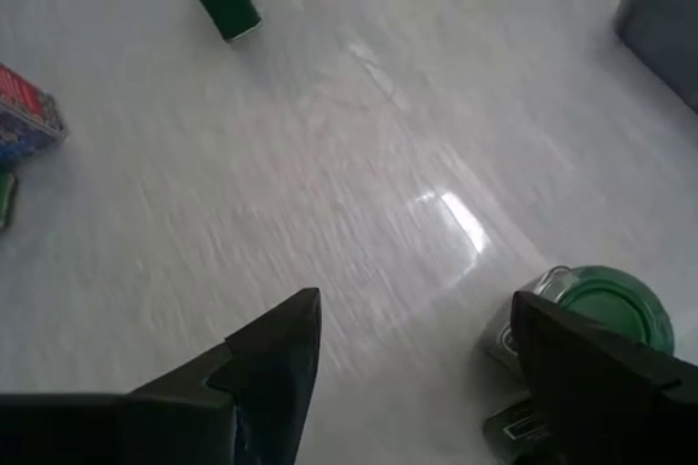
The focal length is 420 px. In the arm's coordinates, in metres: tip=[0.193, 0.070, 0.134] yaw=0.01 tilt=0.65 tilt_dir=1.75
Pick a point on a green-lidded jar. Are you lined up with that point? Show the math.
Green-lidded jar: at (602, 304)
Going straight down, the gripper lands at: (429, 333)
Gap right in the picture: about 0.058 m
Gap up in the picture: about 0.003 m
Picture right, in the arm's axes = (cos(yaw), sin(yaw)) = (cos(0.01), sin(0.01)) = (1.000, 0.010)
Picture up, in the arm's axes = (-sin(yaw), cos(yaw)) = (-0.010, 1.000)
Move = gap right * picture right + gap up * picture up = 0.058 * (1.000, 0.010) + 0.003 * (-0.010, 1.000) = (0.058, 0.004) m
New position = tip + move = (0.193, 0.070) + (0.058, 0.004) = (0.251, 0.074) m
Length of the move = sqrt(0.058^2 + 0.004^2) = 0.058 m
Lined up (within 0.02 m)? 0.058 >= 0.02, so no
